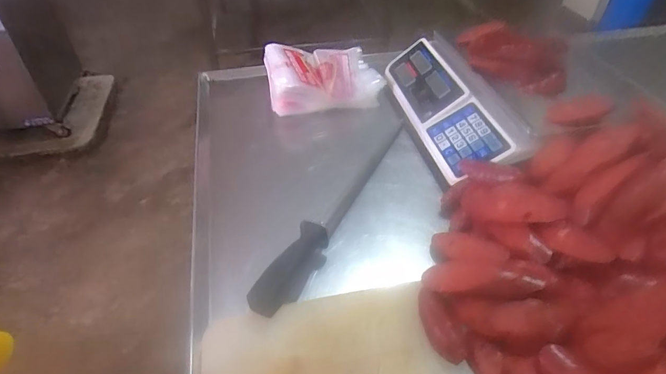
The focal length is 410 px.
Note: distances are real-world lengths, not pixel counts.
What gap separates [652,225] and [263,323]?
37.6cm

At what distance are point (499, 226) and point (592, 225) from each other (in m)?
0.090

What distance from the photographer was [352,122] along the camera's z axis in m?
0.711

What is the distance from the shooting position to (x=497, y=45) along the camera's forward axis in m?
0.668

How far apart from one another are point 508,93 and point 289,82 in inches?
13.57

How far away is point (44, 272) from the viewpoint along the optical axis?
1488 millimetres

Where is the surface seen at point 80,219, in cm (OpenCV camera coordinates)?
(-100.0, 13.0, 165.0)

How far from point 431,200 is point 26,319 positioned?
4.520ft

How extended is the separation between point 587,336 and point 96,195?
193.1 cm

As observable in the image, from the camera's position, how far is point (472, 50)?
679 mm

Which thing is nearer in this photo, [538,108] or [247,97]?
[538,108]

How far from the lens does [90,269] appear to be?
1.493m

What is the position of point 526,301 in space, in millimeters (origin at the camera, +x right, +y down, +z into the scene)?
(184, 109, 392)

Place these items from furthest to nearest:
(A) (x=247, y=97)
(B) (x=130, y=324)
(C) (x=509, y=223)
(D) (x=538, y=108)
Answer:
(B) (x=130, y=324)
(A) (x=247, y=97)
(D) (x=538, y=108)
(C) (x=509, y=223)

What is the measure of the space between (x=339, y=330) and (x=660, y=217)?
315 mm

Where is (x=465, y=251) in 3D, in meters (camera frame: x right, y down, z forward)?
(0.149, 0.073, 0.464)

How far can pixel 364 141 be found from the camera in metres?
0.668

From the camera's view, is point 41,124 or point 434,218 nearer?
point 434,218

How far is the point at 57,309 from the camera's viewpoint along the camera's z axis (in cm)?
133.8

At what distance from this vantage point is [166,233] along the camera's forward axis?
1.528 meters

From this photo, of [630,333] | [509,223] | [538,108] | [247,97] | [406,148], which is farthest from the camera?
[247,97]

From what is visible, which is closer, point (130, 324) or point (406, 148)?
point (406, 148)

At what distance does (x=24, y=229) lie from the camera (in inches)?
62.58
